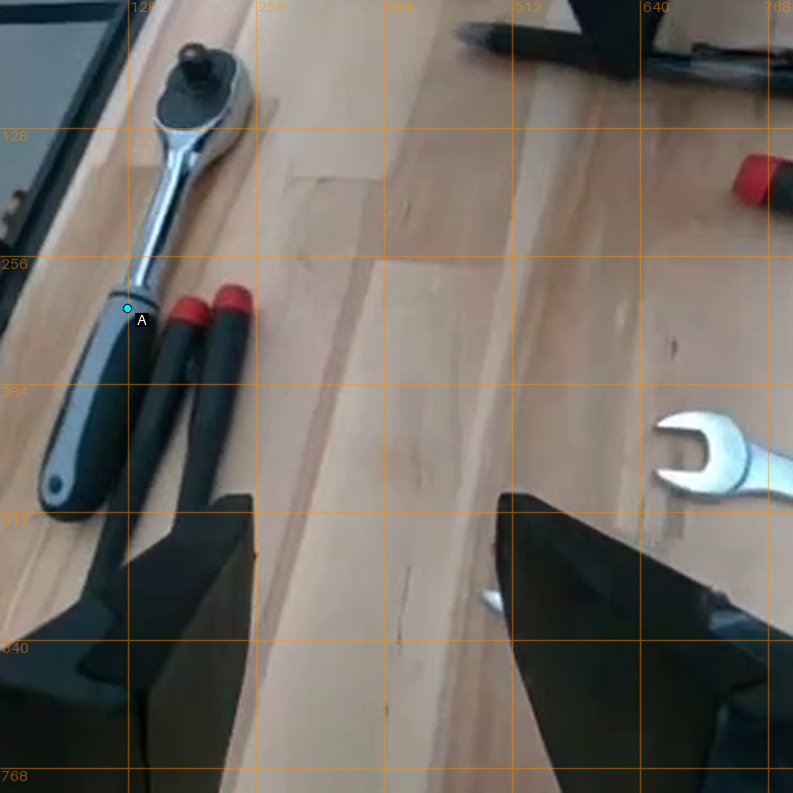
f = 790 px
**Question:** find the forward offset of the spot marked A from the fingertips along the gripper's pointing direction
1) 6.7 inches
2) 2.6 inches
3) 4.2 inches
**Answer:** 1

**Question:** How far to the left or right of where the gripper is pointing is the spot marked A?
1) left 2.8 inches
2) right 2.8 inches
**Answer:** 1

